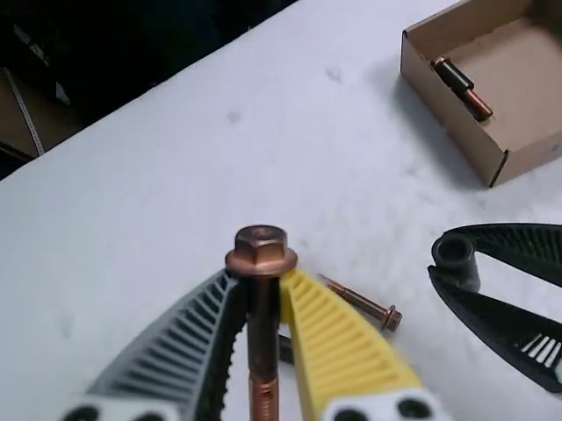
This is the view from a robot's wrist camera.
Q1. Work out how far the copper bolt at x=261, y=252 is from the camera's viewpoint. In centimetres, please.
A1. 11.1 centimetres.

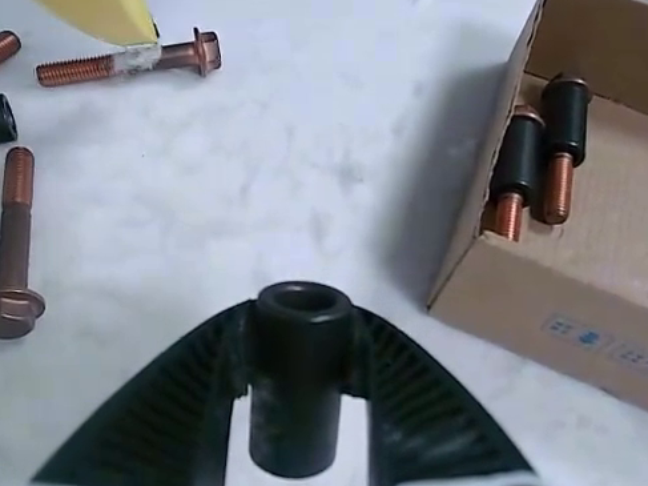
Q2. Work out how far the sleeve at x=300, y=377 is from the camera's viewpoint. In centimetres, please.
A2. 12.0 centimetres.

